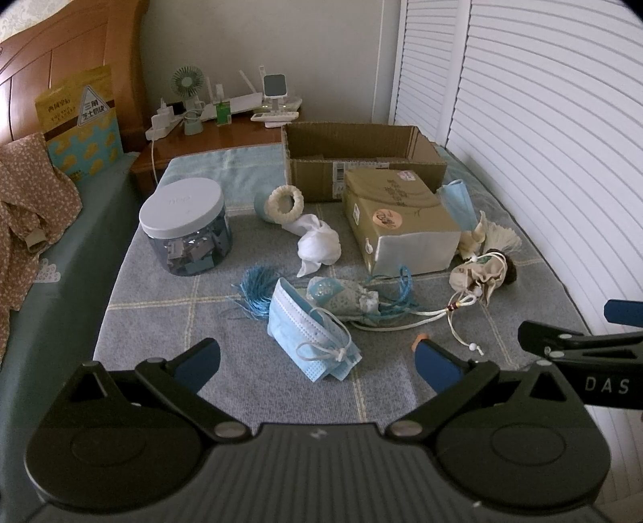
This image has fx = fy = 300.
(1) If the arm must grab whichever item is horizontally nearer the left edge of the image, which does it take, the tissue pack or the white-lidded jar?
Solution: the white-lidded jar
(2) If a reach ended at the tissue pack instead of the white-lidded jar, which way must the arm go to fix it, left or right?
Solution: left
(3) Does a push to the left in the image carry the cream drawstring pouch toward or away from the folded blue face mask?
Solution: toward
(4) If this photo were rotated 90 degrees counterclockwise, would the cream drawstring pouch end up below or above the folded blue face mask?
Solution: above
